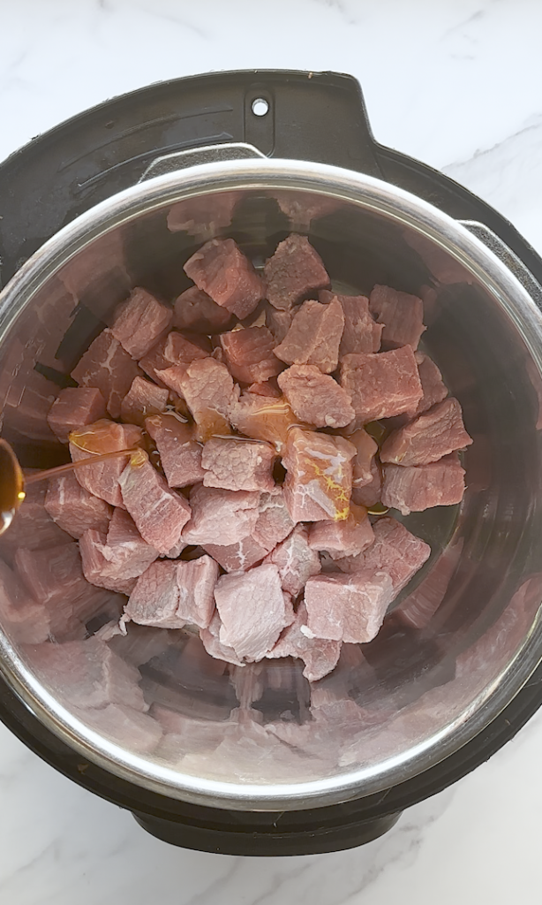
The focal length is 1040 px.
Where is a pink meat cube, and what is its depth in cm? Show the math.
Pixel: (252, 611)
Edge pixels: (248, 660), (257, 566)
Apparent size = sqrt((257 - 248)**2 + (660 - 566)**2) = 94 px
Actual size ~ 4.1 cm
Depth = focal length * actual size / apparent size = 1040 * 4.1 / 94 = 45.4 cm
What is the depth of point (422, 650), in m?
0.442
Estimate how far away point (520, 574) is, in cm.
41.9
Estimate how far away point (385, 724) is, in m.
0.414
